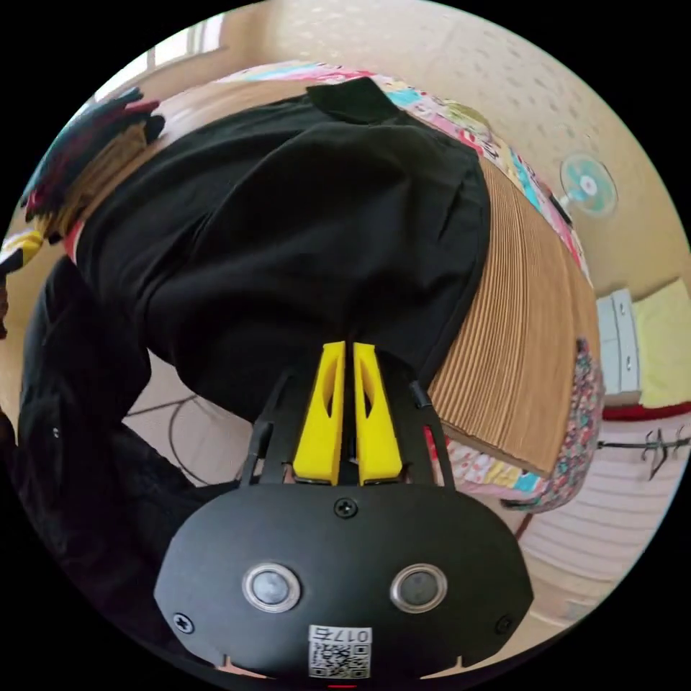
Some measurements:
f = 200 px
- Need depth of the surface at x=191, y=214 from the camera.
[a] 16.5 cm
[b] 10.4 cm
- a
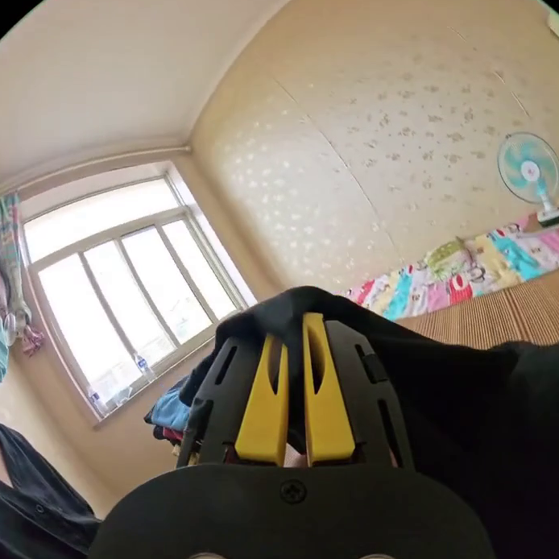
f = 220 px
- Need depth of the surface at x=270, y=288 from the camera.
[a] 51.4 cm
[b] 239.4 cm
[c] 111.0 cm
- b
